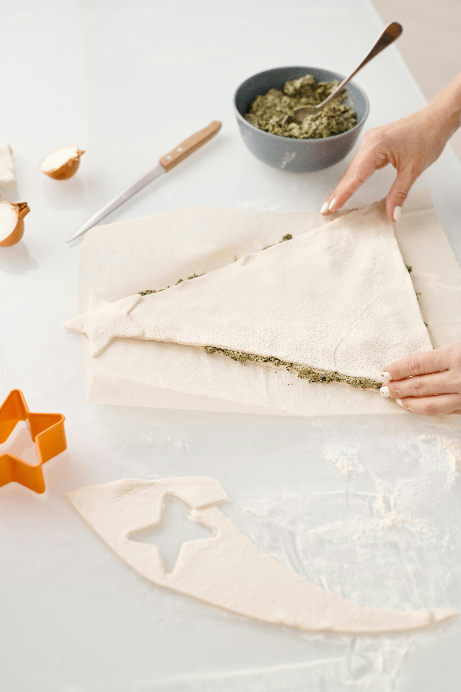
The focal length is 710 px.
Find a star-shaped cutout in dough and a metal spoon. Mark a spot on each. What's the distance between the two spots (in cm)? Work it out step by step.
Star-shaped cutout in dough: pixel (106, 322), depth ≈ 62.3 cm
Metal spoon: pixel (372, 52), depth ≈ 70.9 cm
Gap across the image ≈ 37.1 cm
Depth gap = 70.9 − 62.3 = 8.6 cm
Total distance = √(gap across the image² + depth gap²) = √(37.1² + 8.6²) = 38.1 cm
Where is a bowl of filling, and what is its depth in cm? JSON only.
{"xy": [294, 135], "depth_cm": 71.4}
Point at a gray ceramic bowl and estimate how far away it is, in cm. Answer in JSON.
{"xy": [291, 146], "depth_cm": 70.4}
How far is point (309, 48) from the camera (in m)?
0.904
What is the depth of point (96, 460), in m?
0.565
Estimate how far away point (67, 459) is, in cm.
55.7
